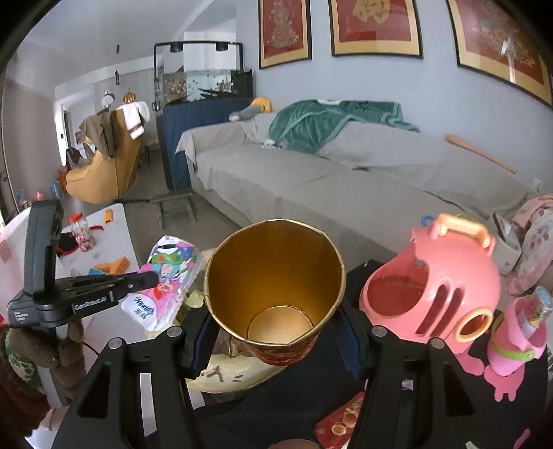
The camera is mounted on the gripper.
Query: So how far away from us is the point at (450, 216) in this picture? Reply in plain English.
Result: It's roughly 20 centimeters from the lens.
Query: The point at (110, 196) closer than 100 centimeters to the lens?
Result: no
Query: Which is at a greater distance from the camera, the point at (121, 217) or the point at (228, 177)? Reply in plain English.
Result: The point at (228, 177) is deeper.
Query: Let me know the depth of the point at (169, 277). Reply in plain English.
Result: It's 22 centimeters away.
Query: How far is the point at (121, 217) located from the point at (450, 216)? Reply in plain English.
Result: They're about 110 centimeters apart.
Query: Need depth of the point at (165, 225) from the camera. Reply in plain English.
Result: Roughly 146 centimeters.
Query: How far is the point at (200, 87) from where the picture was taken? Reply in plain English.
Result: Around 165 centimeters.
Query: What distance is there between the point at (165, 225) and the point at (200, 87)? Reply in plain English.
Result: That's roughly 141 centimeters.
